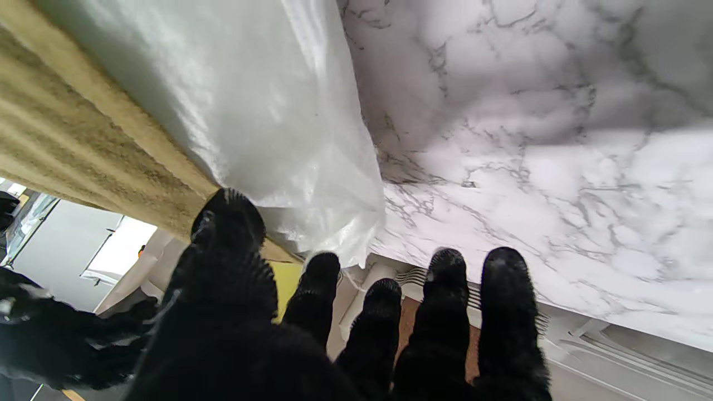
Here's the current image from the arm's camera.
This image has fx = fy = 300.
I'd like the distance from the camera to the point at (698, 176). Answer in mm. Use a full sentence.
In camera coordinates, the point at (698, 176) has a depth of 140 mm.

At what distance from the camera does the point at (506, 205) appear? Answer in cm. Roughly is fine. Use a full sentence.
The point at (506, 205) lies at roughly 24 cm from the camera.

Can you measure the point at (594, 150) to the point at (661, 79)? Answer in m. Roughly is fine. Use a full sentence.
As the crow flies, the point at (594, 150) to the point at (661, 79) is 0.05 m.

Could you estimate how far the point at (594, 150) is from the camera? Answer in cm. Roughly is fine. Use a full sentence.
From the viewpoint of this photo, the point at (594, 150) is 15 cm away.

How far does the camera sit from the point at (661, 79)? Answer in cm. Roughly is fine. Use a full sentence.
From where the picture was taken, the point at (661, 79) is about 11 cm away.

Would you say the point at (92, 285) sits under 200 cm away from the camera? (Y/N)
N

